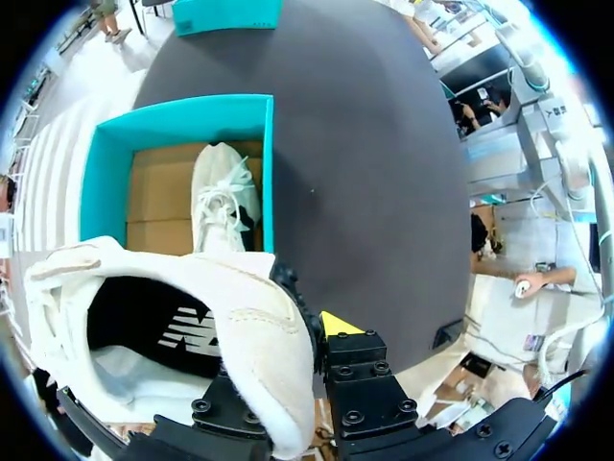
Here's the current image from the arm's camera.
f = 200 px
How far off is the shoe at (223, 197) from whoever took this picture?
25.2 centimeters.

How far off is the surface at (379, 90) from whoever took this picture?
42.2 centimeters.

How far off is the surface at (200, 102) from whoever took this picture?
19.8 centimeters.

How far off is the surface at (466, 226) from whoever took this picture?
50.7 centimeters.

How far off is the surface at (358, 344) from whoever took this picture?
7.8 centimeters.

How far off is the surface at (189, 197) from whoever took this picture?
31.7 centimeters.

